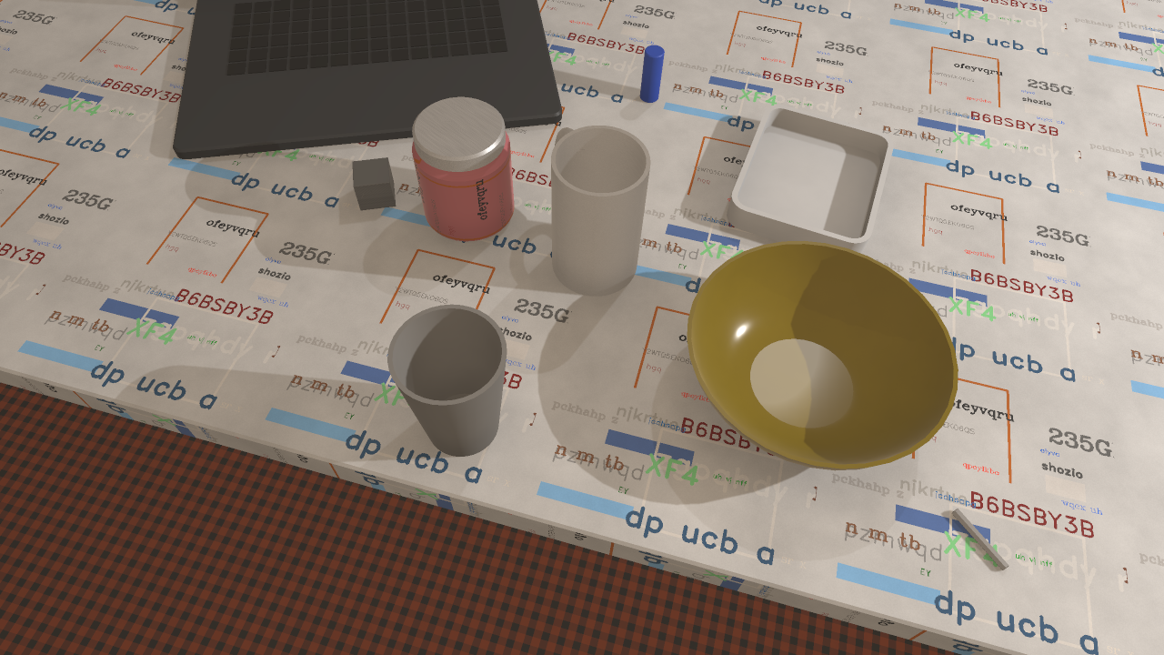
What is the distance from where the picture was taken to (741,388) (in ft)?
1.869

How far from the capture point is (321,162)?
693 mm

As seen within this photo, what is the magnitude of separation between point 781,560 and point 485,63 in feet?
1.715

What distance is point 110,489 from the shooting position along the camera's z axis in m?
1.222

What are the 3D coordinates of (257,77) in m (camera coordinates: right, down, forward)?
(-0.303, -0.233, 0.735)

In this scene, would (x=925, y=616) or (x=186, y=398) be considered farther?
(x=186, y=398)

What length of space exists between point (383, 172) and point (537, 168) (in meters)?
0.134

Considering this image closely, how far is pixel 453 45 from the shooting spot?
2.515ft

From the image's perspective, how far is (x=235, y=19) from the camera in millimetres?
781

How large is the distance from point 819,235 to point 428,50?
0.413 metres

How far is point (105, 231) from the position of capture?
64.3 centimetres

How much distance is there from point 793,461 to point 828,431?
74mm

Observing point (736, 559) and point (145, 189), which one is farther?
point (145, 189)

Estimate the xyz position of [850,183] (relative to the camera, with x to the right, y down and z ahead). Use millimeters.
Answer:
(236, -126, 690)

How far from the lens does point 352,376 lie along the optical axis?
574mm

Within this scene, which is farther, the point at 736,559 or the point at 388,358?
the point at 736,559

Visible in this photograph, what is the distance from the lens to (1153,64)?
79.9 cm

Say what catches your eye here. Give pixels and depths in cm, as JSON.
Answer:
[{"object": "jar", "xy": [464, 168], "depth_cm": 57.6}, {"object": "bowl", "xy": [822, 356], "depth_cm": 58.9}]
